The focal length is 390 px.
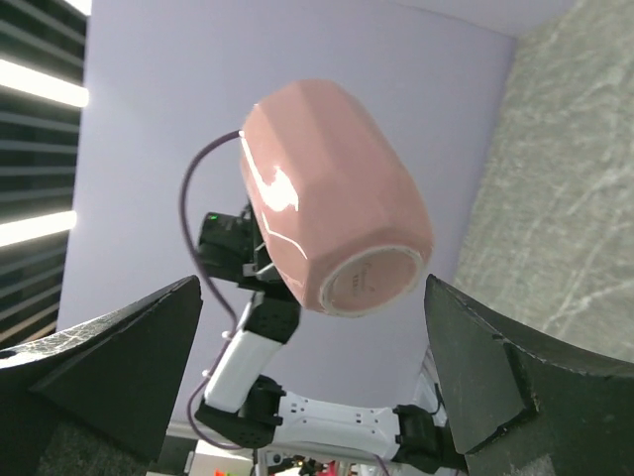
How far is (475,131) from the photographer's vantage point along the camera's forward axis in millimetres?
848

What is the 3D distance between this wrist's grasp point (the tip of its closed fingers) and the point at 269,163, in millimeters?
62

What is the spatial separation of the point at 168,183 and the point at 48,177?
2.452 m

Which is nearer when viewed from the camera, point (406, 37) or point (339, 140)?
point (339, 140)

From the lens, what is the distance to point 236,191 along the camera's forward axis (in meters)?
0.848

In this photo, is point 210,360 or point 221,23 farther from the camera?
point 210,360

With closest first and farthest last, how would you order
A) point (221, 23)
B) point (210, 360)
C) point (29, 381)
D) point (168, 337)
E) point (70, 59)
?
point (29, 381), point (168, 337), point (221, 23), point (210, 360), point (70, 59)

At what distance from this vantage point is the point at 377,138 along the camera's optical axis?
0.606 ft

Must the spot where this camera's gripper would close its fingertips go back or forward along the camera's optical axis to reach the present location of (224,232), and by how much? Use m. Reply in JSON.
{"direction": "forward", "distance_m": 0.253}

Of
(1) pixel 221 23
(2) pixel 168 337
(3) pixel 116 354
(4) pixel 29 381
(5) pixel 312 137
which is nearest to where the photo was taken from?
(4) pixel 29 381

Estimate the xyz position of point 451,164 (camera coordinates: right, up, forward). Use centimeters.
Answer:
(28.0, 15.8, 85.8)

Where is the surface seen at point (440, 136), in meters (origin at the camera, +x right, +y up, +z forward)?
(0.253, 0.217, 0.848)

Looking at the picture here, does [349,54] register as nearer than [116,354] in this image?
No

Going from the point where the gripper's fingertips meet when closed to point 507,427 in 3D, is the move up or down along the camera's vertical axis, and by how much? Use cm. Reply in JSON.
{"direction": "down", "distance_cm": 2.1}

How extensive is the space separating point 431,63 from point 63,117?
2820mm

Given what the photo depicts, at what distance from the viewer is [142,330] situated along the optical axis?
0.102 meters

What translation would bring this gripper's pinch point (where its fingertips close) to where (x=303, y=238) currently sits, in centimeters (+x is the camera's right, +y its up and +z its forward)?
(-0.3, 1.7, 0.1)

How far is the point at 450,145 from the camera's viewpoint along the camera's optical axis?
0.851 m

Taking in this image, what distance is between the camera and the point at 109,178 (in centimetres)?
82.9

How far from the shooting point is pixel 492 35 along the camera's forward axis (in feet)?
2.682

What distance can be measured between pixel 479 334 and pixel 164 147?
33.40 inches

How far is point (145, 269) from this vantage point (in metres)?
0.869

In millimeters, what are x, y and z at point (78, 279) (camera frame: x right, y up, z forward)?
(-552, -97, 867)

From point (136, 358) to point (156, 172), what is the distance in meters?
0.814

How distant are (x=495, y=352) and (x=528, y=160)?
27.02 inches

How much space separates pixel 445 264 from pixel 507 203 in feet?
0.745

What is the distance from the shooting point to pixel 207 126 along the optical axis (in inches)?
32.31
